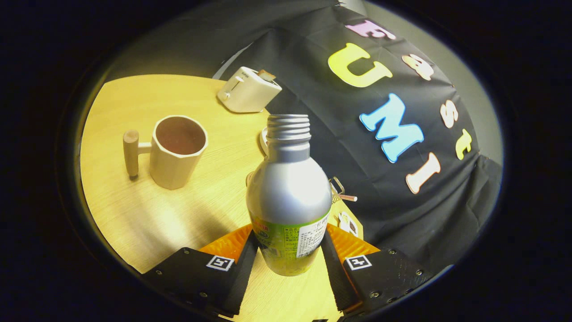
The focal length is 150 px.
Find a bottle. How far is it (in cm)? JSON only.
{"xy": [288, 197], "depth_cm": 8.2}
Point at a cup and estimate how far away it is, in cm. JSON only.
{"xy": [178, 150], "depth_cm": 21.3}
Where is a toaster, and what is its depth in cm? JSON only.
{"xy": [247, 90], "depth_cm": 40.8}
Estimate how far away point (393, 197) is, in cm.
68.8
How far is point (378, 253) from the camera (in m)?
0.067
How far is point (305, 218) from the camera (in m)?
0.084
